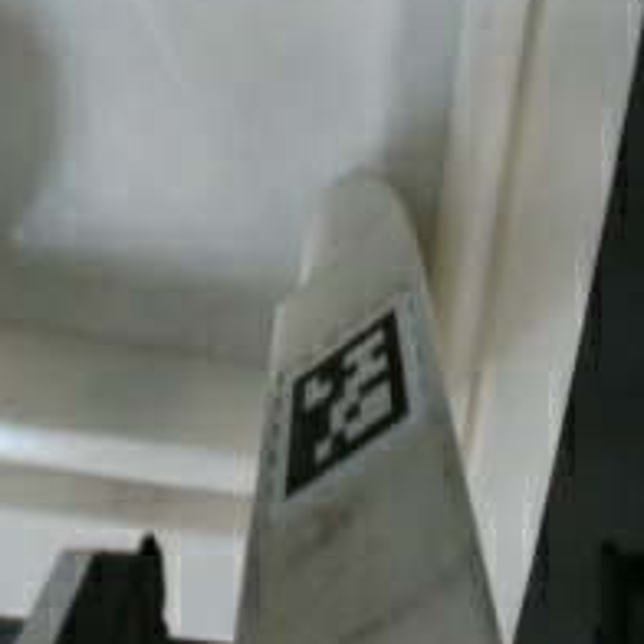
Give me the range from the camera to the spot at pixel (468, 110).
roughly 116 millimetres
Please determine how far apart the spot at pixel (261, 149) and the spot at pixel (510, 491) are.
roughly 80 millimetres
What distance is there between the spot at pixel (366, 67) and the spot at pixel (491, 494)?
roughly 68 millimetres
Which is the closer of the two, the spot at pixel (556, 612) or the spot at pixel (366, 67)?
the spot at pixel (366, 67)
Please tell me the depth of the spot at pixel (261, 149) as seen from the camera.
roughly 135 millimetres
